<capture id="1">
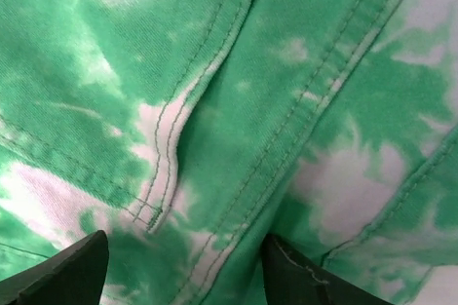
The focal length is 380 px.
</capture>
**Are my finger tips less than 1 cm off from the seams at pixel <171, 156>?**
Nope

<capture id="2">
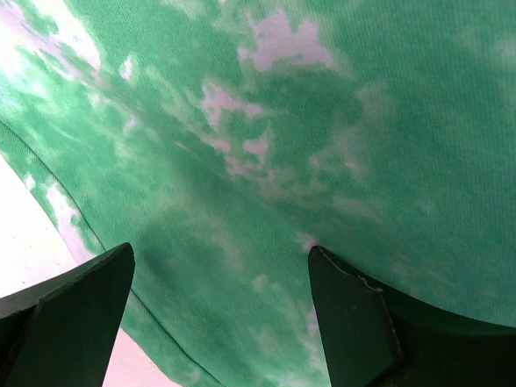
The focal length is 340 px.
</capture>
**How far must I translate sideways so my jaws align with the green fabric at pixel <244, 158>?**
About 0.9 cm to the right.

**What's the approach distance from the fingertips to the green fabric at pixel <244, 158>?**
About 0.5 cm along the axis.

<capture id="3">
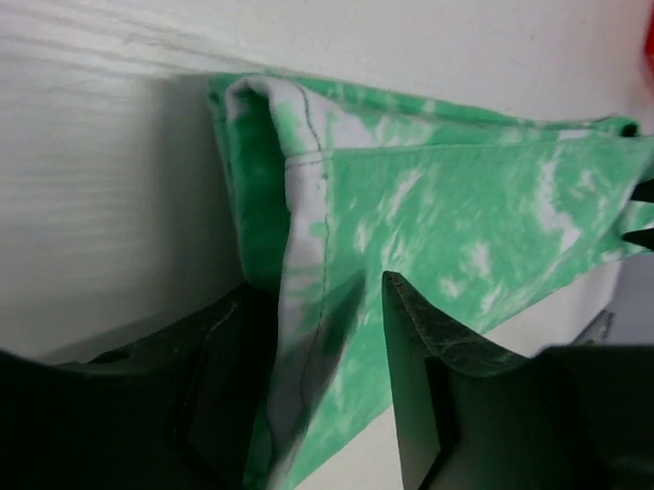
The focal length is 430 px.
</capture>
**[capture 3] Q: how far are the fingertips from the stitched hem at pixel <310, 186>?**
Around 4.7 cm to the stitched hem at pixel <310, 186>.

